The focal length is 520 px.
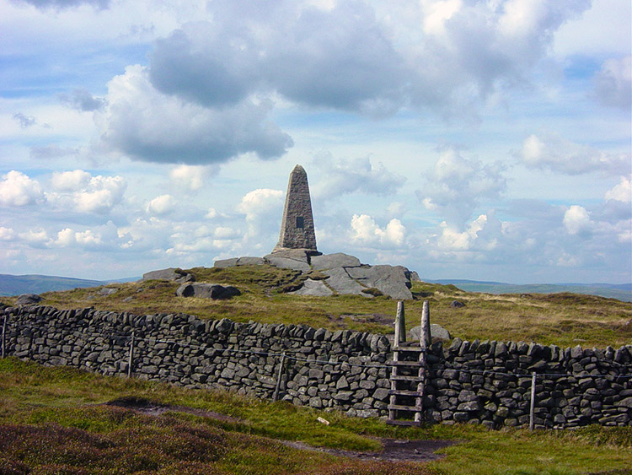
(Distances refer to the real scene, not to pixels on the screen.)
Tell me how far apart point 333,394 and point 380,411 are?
1423mm

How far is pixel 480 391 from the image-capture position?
42.4 feet

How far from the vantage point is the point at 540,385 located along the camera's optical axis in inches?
494

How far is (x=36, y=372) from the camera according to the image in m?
18.2

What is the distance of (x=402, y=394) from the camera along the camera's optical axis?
13.1m

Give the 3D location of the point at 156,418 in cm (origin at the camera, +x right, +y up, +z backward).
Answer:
(-336, -381, -1100)

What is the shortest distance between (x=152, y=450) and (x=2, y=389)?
29.2 ft

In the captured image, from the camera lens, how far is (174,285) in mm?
41406

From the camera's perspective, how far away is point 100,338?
18.6 meters

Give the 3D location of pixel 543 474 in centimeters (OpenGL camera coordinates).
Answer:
(394, -411, -906)

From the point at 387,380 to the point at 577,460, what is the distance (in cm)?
481

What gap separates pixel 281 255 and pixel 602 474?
45.9m

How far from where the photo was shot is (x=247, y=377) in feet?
51.6

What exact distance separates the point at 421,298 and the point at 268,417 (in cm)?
3038

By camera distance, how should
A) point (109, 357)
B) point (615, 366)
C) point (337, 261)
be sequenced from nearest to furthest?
1. point (615, 366)
2. point (109, 357)
3. point (337, 261)

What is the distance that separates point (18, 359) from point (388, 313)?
65.0 feet

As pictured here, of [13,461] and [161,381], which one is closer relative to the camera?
[13,461]

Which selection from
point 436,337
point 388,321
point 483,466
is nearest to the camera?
point 483,466

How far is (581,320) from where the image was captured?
29.9m

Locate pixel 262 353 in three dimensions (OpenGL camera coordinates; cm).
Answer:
(-159, -343, -1552)

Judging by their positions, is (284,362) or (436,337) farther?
(436,337)

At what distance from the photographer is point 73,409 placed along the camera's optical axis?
1130 centimetres

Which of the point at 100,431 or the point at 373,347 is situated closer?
the point at 100,431
